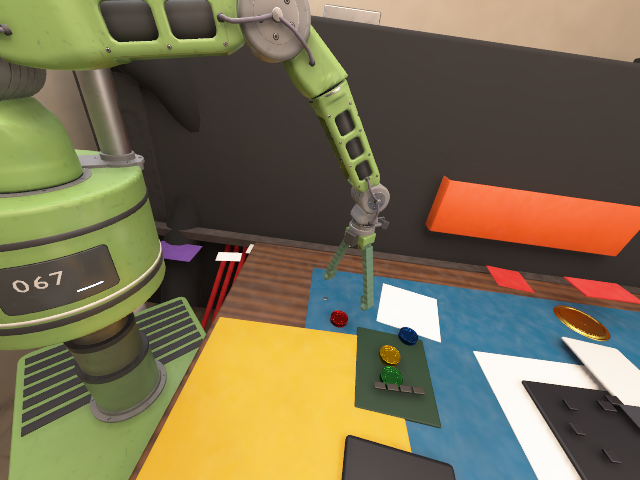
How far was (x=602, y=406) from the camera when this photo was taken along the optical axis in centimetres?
68.7

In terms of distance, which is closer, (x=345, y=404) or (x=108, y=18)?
(x=108, y=18)

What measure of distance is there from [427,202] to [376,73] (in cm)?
61.8

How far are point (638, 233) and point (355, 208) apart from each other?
161.8cm

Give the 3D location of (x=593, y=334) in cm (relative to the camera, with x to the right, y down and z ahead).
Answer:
(104.1, 36.0, 96.1)

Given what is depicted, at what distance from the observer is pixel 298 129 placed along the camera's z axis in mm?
1112

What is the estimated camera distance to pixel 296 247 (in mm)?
1338

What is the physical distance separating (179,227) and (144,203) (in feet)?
2.94

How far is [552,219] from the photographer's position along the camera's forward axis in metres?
1.18

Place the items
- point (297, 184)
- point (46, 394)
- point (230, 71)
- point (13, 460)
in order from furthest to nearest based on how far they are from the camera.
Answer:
point (297, 184)
point (230, 71)
point (46, 394)
point (13, 460)

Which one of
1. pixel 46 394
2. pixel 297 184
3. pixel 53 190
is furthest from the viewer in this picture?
pixel 297 184

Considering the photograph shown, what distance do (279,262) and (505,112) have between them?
112.7 cm

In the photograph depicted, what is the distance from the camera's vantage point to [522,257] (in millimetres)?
1376

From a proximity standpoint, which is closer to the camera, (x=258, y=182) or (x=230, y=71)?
(x=230, y=71)

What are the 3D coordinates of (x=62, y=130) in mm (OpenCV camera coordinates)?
(-436, -185, 427)

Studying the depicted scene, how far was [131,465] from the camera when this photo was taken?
0.65 metres

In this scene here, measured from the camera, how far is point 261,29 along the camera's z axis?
368mm

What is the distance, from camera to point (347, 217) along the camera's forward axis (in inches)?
51.86

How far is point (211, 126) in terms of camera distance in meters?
1.13

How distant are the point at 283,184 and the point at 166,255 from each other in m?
0.68

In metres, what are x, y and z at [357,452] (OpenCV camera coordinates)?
(0.081, 0.462, 0.548)

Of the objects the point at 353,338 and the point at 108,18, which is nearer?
the point at 108,18

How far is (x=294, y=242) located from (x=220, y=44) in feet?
3.41
